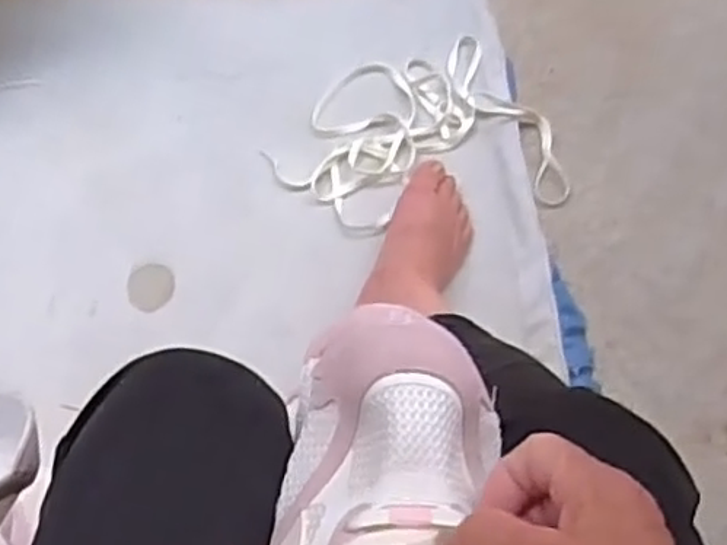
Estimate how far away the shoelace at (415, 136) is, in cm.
88.4
